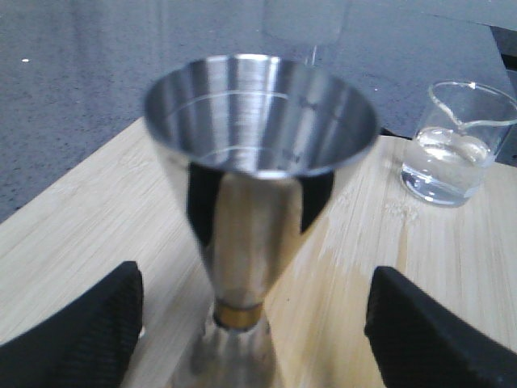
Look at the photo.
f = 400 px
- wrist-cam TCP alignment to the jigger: right by 1 mm, up by 47 mm
